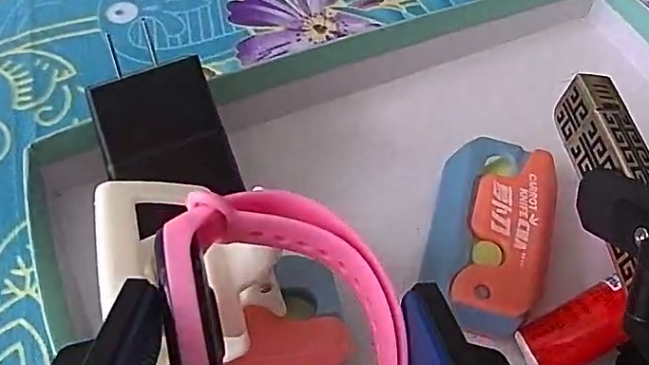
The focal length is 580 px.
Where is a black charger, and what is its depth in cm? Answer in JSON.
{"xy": [161, 126], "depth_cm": 17.8}
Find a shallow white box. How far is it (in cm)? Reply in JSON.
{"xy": [455, 41], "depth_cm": 25.1}
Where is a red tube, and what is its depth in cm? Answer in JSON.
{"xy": [574, 336], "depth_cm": 15.3}
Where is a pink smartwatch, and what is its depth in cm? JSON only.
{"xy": [294, 307], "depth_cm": 16.8}
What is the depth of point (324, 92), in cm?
23.6
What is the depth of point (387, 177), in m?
0.218
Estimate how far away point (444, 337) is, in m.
0.092
